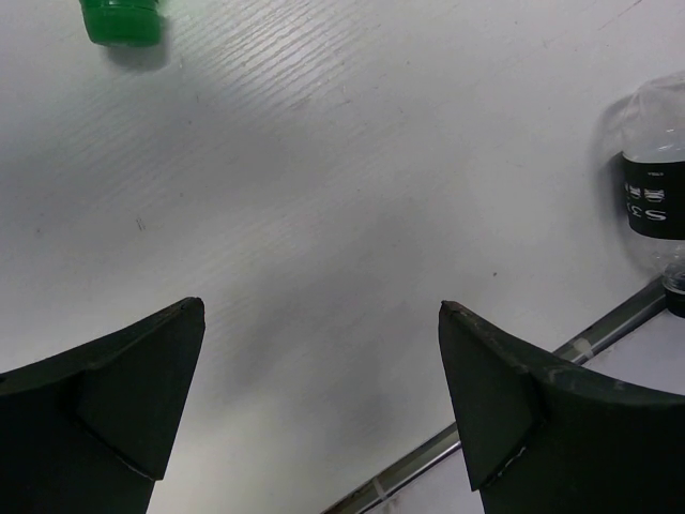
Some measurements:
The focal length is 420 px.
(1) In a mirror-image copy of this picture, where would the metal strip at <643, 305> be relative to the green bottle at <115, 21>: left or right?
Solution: left
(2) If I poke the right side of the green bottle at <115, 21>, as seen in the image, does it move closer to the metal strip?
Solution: no
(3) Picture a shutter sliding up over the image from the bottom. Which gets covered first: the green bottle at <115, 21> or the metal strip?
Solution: the metal strip
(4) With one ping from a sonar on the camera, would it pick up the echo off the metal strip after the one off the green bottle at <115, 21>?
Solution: yes
